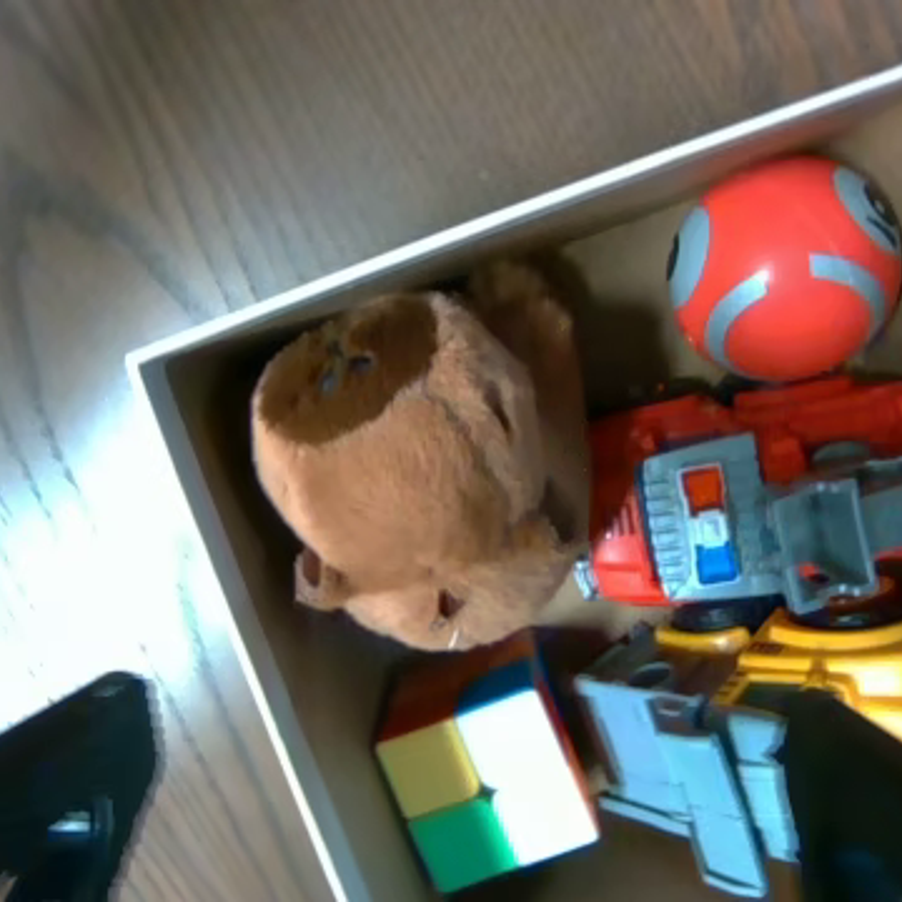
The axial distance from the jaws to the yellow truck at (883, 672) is 8.4 centimeters.
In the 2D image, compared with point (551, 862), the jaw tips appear higher.
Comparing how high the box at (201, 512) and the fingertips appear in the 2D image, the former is higher.
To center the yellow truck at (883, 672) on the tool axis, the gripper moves 10.1 centimeters right and 5.9 centimeters down.
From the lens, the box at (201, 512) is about 18.0 centimeters away.
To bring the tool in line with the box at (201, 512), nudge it left.
